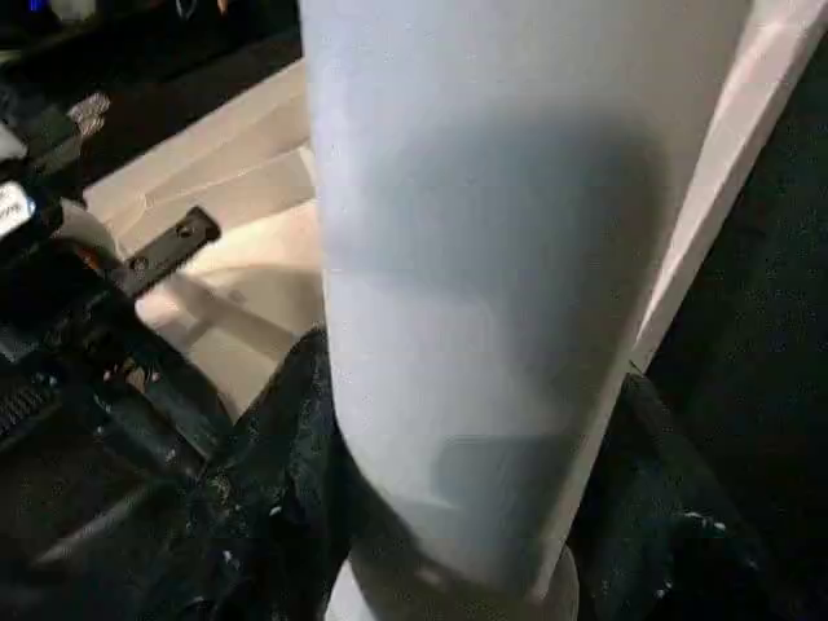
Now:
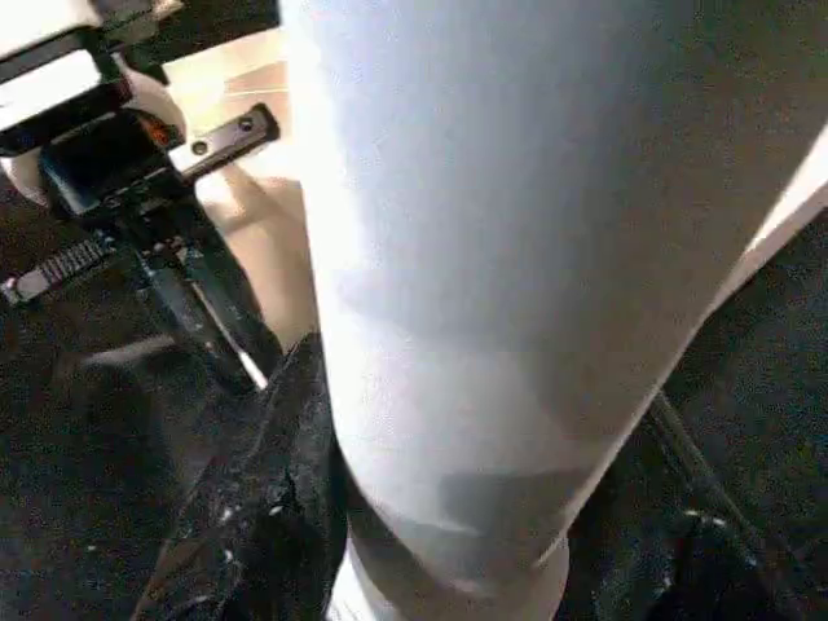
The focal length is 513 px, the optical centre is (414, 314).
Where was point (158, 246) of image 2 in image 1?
[108, 375]
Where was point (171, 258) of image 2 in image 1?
[124, 385]
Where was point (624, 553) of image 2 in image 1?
on the gripper
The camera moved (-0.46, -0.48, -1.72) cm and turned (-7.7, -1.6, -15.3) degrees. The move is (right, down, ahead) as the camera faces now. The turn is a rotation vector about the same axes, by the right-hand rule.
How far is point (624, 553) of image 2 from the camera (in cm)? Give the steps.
In image 1: it moves with the camera, so can't triangulate
Depth by eye ≈ 7.5 cm
